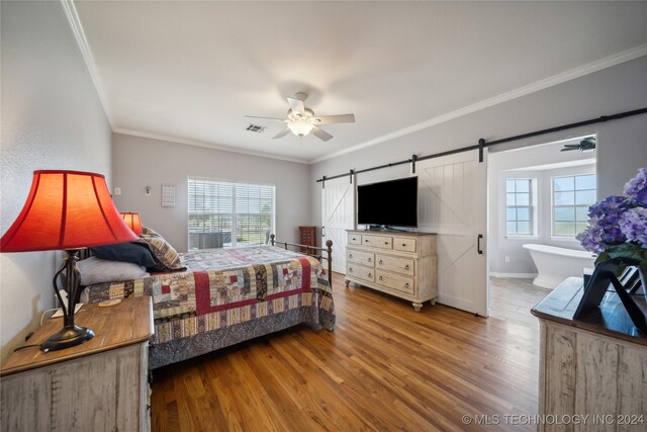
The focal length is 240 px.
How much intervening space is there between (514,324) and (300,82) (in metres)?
3.62

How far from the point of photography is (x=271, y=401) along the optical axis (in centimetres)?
165

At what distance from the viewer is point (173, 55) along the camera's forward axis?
2053mm

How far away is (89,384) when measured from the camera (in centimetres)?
92

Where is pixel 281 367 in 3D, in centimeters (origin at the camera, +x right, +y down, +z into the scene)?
(-35, 128, 200)

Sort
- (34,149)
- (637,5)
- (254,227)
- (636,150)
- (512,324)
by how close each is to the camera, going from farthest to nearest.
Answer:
1. (254,227)
2. (512,324)
3. (636,150)
4. (637,5)
5. (34,149)

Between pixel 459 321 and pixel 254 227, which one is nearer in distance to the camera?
pixel 459 321

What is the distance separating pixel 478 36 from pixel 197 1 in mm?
2058

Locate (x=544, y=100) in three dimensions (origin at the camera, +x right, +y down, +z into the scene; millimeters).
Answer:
(2357, -1230, 2525)

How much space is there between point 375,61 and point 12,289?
2.72m

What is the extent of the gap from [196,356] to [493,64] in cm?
382

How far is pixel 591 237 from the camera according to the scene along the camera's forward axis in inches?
37.4

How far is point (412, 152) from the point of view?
376cm

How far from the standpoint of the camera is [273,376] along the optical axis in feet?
6.21

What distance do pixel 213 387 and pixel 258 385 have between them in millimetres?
329

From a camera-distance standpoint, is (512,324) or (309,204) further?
(309,204)

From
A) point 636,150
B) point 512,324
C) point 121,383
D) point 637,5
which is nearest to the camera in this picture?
point 121,383

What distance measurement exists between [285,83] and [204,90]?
0.95 metres

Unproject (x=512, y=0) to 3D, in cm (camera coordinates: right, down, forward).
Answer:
(123, -140, 154)

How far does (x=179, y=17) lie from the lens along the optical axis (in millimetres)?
1670

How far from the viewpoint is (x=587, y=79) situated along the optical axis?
7.46 ft

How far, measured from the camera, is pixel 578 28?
179cm

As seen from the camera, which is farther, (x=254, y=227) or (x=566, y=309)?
(x=254, y=227)
